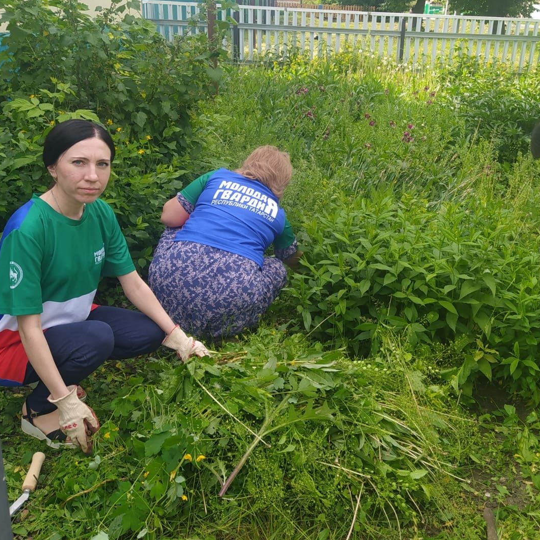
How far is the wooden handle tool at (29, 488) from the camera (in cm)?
208.6
